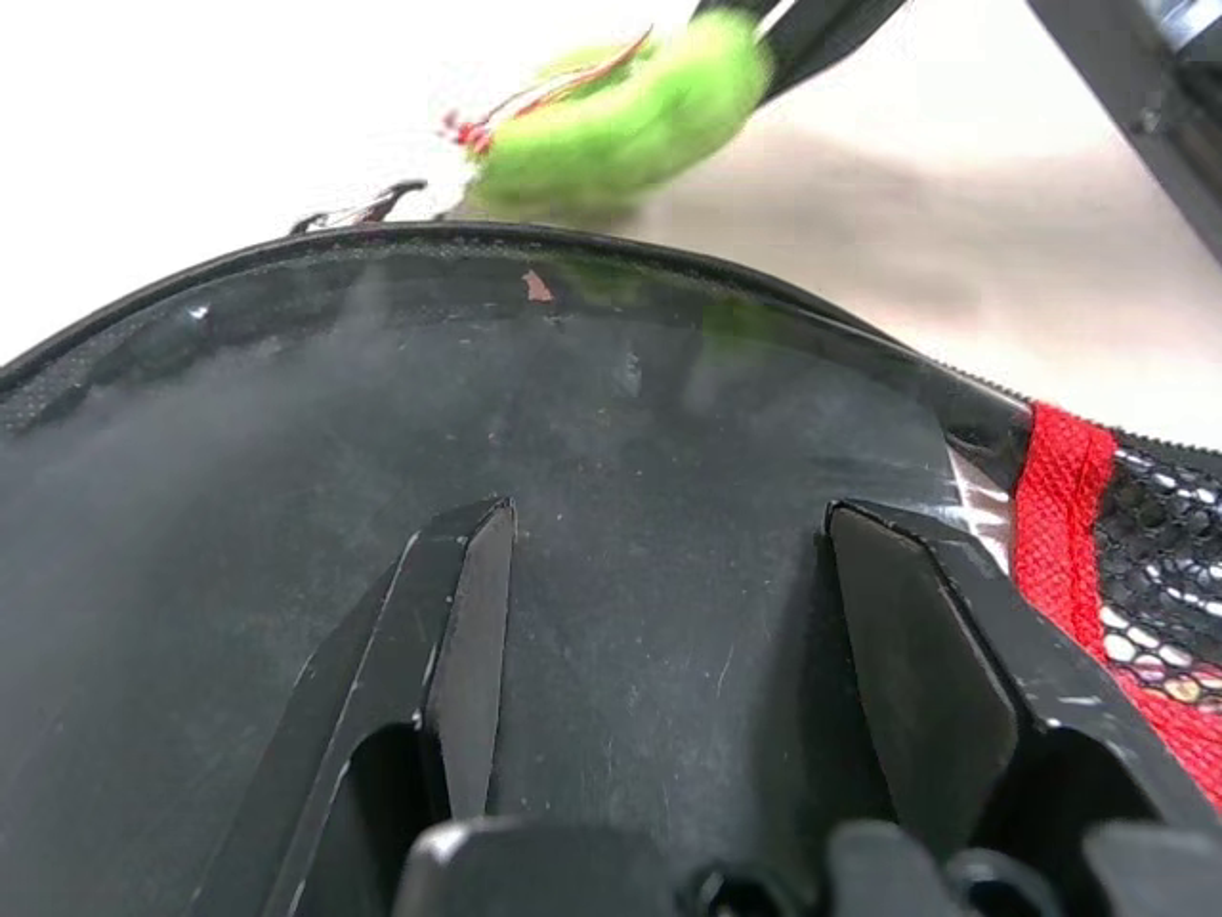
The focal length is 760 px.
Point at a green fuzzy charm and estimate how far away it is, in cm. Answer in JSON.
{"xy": [587, 151], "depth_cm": 14.6}
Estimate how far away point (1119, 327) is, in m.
0.15
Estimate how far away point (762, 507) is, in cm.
11.5
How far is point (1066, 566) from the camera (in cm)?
10.4
